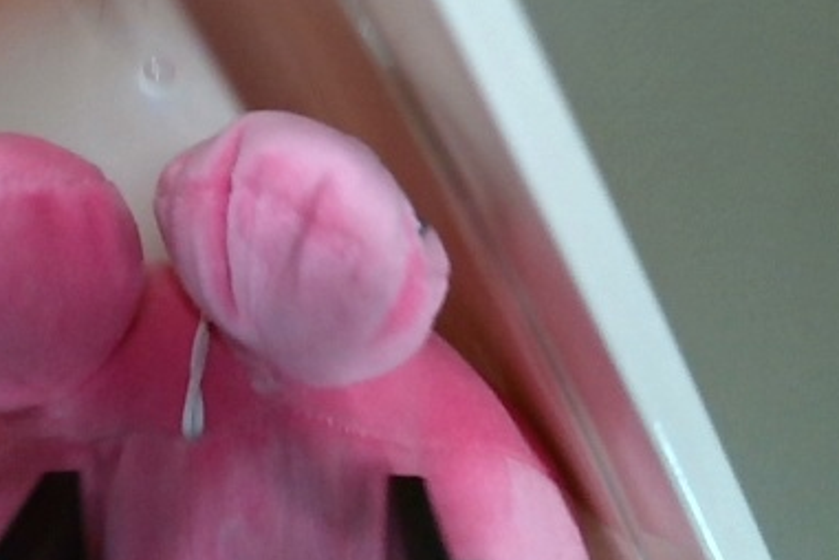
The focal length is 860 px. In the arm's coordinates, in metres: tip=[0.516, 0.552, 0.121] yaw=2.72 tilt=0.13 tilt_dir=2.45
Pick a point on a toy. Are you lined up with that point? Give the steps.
Toy: at (234, 393)
Where the gripper would land: (239, 521)
Offset right in the image ≈ 0.000 m
Offset up in the image ≈ 0.024 m
Image right, in the arm's axes = (cos(yaw), sin(yaw)) = (cos(2.72), sin(2.72)) = (-0.912, 0.409)
Image up, in the arm's axes = (-sin(yaw), cos(yaw)) = (-0.409, -0.912)
Move = offset right · image right + offset up · image up = 0.000 · (-0.912, 0.409) + 0.024 · (-0.409, -0.912) = (-0.010, -0.022) m
New position = tip + move = (0.516, 0.552) + (-0.010, -0.022) = (0.506, 0.530) m
Length of the move = √((-0.010)² + (-0.022)²) = 0.024 m
Lined up (within 0.02 m)? 0.024 ≥ 0.02, so no
